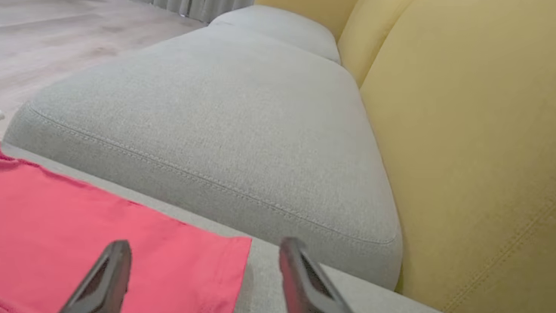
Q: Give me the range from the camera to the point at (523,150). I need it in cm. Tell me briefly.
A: The distance between the lens and the point at (523,150) is 43.5 centimetres.
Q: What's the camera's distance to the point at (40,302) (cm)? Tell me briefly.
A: The estimated depth of the point at (40,302) from the camera is 16.0 centimetres.
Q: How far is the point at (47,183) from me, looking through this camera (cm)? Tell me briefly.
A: The point at (47,183) appears at a camera distance of 25.5 centimetres.
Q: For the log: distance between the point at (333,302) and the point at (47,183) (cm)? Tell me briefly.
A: The real-world distance between the point at (333,302) and the point at (47,183) is approximately 25.3 centimetres.
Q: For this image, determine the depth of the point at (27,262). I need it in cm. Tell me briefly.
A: Looking through the camera, the point at (27,262) is about 17.9 centimetres away.
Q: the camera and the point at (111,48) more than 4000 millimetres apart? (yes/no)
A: no
